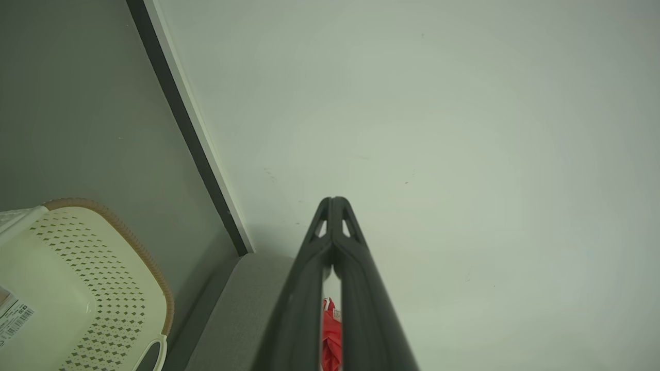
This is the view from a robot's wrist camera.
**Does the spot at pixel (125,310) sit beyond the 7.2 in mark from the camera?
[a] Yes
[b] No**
a

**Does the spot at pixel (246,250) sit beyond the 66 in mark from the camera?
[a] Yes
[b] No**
b

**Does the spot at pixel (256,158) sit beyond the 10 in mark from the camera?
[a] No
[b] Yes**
b

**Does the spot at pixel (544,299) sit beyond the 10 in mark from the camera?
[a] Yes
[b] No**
a

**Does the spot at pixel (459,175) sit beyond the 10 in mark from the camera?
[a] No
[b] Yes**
b

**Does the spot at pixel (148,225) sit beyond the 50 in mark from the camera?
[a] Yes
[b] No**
b

